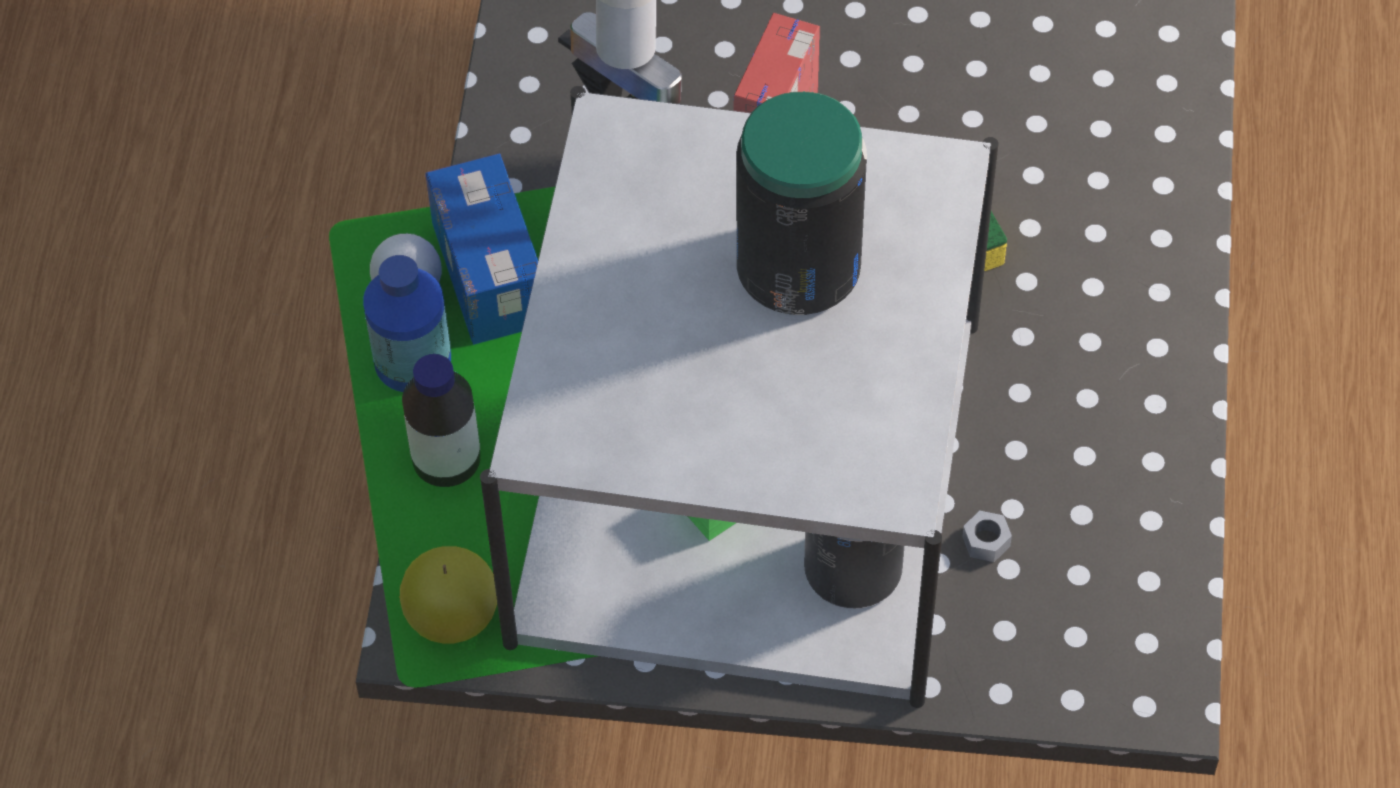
Edge to edge, how wide is the bottle @ 404,319? Answer: 0.2 ft
Can I get the width of the jar? Answer: 0.3 ft
I want to know how far the bottle @ 404,319 is from the camera. Answer: 8.0 ft
